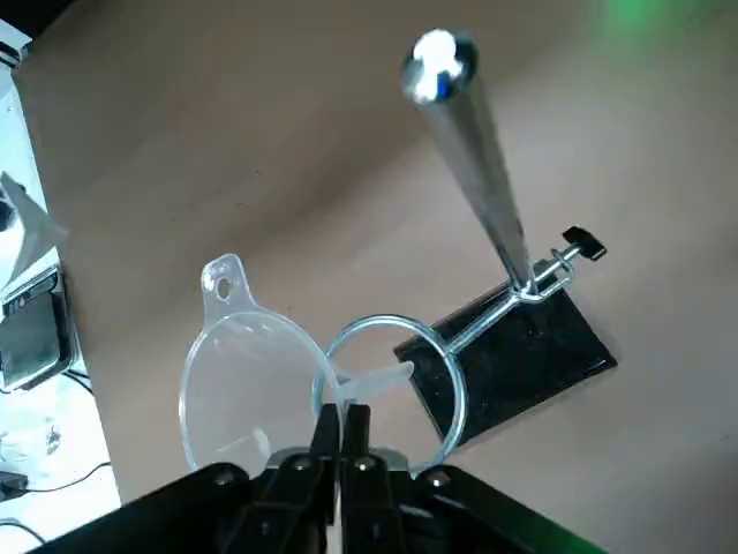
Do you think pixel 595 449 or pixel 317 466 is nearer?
pixel 317 466

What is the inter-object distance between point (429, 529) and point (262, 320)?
0.138 metres

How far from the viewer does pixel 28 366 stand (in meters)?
0.761

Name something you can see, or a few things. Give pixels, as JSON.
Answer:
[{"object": "wire ring", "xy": [459, 403]}]

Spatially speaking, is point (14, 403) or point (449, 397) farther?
point (14, 403)

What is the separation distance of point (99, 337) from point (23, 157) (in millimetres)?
472

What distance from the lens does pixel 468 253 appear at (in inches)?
21.54

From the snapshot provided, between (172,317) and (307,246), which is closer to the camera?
(307,246)

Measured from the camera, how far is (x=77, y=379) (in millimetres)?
754

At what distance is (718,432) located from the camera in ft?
1.406

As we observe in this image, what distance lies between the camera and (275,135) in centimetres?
68.9

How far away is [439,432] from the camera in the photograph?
20.29 inches

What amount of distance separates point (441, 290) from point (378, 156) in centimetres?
20.9

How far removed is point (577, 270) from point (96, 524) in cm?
50.4

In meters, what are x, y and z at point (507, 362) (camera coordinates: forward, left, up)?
(0.497, -0.152, -0.088)

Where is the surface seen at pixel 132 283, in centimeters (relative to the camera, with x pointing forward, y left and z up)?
(74.7, 40.1, 0.0)

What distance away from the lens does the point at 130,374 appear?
713mm

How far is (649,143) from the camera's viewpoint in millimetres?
494
